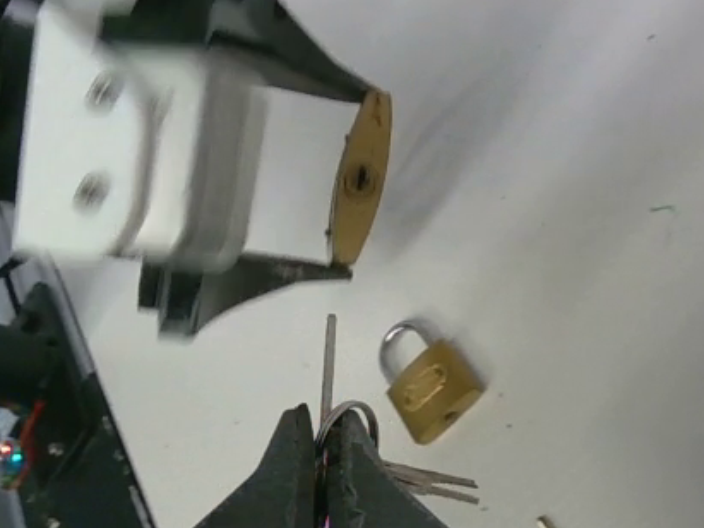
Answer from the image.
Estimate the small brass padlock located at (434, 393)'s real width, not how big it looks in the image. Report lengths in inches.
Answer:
Just about 1.5 inches.
